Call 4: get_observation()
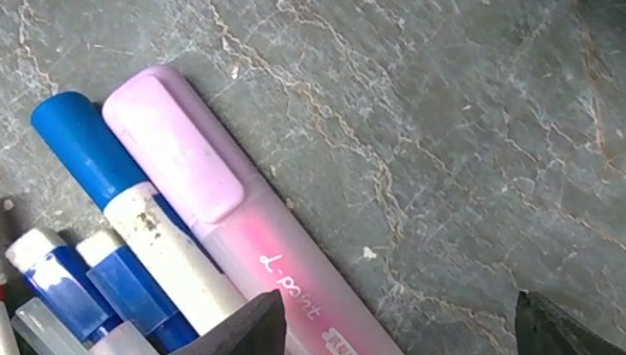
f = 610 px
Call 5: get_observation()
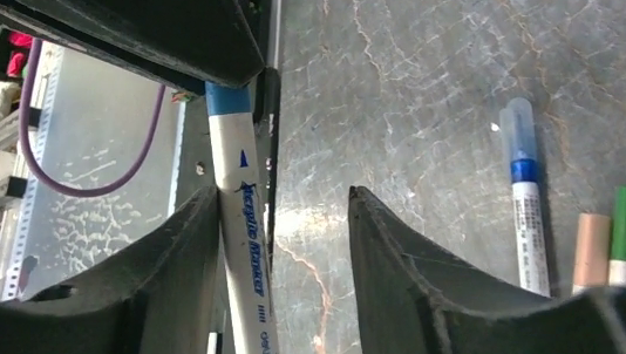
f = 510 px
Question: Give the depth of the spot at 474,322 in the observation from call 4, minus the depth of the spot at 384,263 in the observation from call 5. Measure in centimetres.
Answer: 7.6 cm

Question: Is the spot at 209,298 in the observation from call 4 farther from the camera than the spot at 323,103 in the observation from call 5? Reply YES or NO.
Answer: NO

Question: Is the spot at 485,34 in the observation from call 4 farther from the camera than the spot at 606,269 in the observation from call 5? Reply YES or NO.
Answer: NO

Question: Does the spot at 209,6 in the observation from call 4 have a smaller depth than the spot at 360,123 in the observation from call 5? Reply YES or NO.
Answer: YES

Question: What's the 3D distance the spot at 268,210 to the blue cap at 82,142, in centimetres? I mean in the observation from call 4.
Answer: Approximately 5.0 cm

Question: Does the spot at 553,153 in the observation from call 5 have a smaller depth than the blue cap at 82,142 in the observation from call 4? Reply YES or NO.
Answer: NO

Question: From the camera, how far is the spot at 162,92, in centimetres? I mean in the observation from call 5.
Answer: Approximately 48.0 cm

